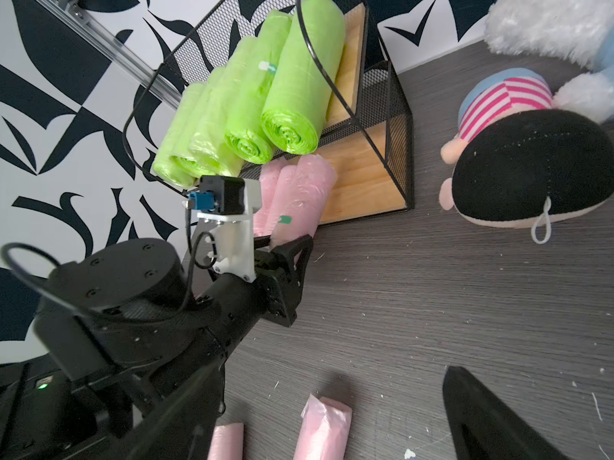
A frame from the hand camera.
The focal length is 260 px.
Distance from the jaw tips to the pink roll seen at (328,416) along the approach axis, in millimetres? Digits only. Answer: 90
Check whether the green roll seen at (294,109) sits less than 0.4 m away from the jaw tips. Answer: Yes.
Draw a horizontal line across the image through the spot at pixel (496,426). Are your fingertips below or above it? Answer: Above.
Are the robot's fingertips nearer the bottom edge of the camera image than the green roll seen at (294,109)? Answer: Yes.
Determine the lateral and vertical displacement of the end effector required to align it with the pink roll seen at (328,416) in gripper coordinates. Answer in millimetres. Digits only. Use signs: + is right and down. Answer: -9, 179
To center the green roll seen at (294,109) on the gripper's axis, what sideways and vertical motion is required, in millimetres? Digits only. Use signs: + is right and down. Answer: -33, -78
